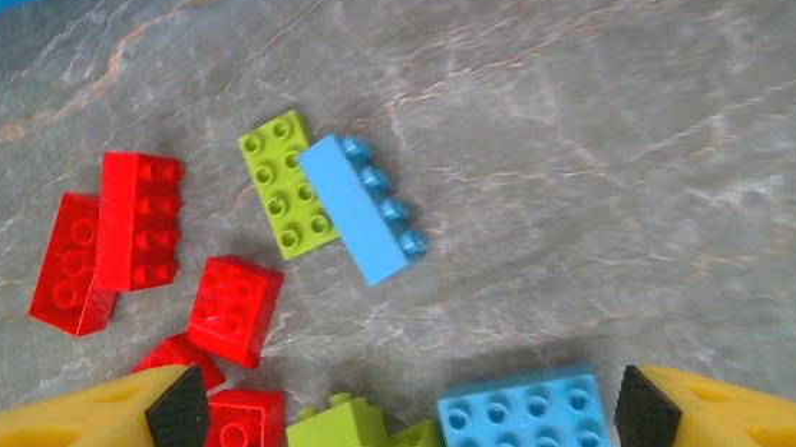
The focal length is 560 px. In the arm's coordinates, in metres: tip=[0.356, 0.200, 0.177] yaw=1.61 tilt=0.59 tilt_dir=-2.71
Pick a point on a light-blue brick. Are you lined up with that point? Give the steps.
Light-blue brick: at (369, 219)
Going straight down, the gripper lands at: (501, 289)
Offset right in the image ≈ -0.050 m
Offset up in the image ≈ 0.031 m
Image right, in the arm's axes = (cos(yaw), sin(yaw)) = (cos(1.61), sin(1.61)) = (-0.039, 0.999)
Image up, in the arm's axes = (-sin(yaw), cos(yaw)) = (-0.999, -0.039)
Move = offset right × image right + offset up × image up = -0.050 × (-0.039, 0.999) + 0.031 × (-0.999, -0.039) = (-0.029, -0.051) m
Goal = tip + move = (0.356, 0.200) + (-0.029, -0.051) = (0.327, 0.149) m
Distance to move = √((-0.029)² + (-0.051)²) = 0.059 m
Lined up (within 0.02 m)? 0.059 ≥ 0.02, so no
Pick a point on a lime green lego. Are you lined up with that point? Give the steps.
Lime green lego: at (270, 148)
Going straight down, the gripper lands at: (501, 289)
Offset right in the image ≈ -0.107 m
Offset up in the image ≈ 0.065 m
Image right, in the arm's axes = (cos(yaw), sin(yaw)) = (cos(1.61), sin(1.61)) = (-0.039, 0.999)
Image up, in the arm's axes = (-sin(yaw), cos(yaw)) = (-0.999, -0.039)
Move = offset right × image right + offset up × image up = -0.107 × (-0.039, 0.999) + 0.065 × (-0.999, -0.039) = (-0.061, -0.109) m
Goal = tip + move = (0.356, 0.200) + (-0.061, -0.109) = (0.295, 0.091) m
Distance to move = √((-0.061)² + (-0.109)²) = 0.125 m
Lined up (within 0.02 m)? 0.125 ≥ 0.02, so no
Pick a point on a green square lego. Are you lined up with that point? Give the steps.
Green square lego: at (340, 436)
Going straight down, the gripper lands at: (501, 289)
Offset right in the image ≈ -0.062 m
Offset up in the image ≈ -0.057 m
Image right, in the arm's axes = (cos(yaw), sin(yaw)) = (cos(1.61), sin(1.61)) = (-0.039, 0.999)
Image up, in the arm's axes = (-sin(yaw), cos(yaw)) = (-0.999, -0.039)
Move = offset right × image right + offset up × image up = -0.062 × (-0.039, 0.999) + (-0.057) × (-0.999, -0.039) = (0.059, -0.060) m
Goal = tip + move = (0.356, 0.200) + (0.059, -0.060) = (0.415, 0.140) m
Distance to move = √(0.059² + (-0.060)²) = 0.084 m
Lined up (within 0.02 m)? 0.084 ≥ 0.02, so no
